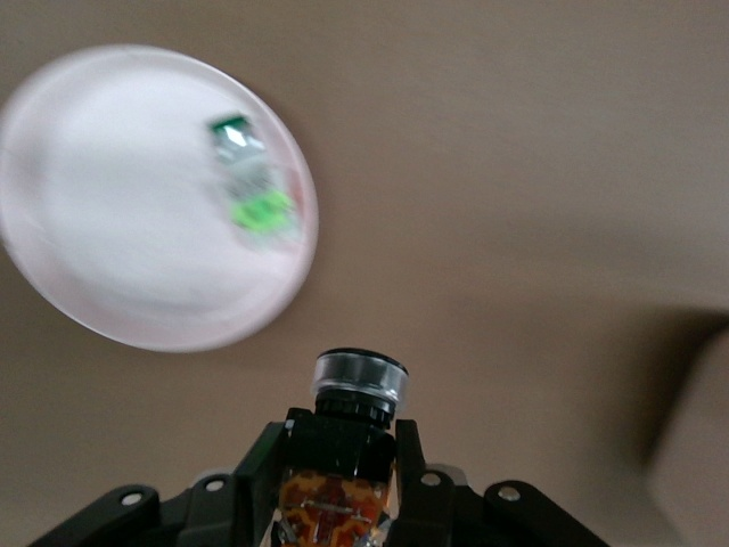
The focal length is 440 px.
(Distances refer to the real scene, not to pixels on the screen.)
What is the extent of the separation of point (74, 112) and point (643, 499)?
0.561 m

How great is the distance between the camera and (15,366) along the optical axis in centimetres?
30.6

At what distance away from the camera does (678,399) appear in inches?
15.03

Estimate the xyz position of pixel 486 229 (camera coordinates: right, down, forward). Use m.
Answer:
(0.085, -0.035, 0.317)

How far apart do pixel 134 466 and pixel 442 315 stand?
0.875ft

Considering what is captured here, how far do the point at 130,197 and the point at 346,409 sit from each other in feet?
0.702

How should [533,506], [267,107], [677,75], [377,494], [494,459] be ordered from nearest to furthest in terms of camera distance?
1. [533,506]
2. [377,494]
3. [267,107]
4. [677,75]
5. [494,459]

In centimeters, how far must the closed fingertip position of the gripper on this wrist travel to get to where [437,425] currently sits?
22.0

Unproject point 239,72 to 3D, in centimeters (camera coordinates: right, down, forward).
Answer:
(-7.8, -12.5, 26.7)

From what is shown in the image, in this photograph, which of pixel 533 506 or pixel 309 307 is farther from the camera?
pixel 309 307

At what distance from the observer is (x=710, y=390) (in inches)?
13.69

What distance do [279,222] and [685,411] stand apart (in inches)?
14.46

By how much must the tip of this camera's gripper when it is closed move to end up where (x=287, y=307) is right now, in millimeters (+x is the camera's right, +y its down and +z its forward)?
(-47, -42, 153)

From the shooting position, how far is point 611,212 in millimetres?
324

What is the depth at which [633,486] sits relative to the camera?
41.4cm

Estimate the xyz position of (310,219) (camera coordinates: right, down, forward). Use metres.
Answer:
(-0.038, -0.038, 0.287)

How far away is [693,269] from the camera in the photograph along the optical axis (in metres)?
0.348

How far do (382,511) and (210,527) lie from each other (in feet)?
0.221

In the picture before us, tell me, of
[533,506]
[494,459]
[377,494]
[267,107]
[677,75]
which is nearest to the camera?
[533,506]

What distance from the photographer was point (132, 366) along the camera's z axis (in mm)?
316

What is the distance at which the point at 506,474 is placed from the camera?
0.390m

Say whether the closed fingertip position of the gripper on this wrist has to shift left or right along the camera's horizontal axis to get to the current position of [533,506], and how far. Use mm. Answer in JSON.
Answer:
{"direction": "right", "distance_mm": 49}

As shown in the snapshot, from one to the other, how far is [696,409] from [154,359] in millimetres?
427

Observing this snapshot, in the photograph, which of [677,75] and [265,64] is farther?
[677,75]

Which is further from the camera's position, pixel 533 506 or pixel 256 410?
pixel 256 410

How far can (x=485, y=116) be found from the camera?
11.50 inches

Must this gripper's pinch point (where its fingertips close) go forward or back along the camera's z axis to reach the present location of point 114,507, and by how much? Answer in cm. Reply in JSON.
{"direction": "back", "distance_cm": 5.9}
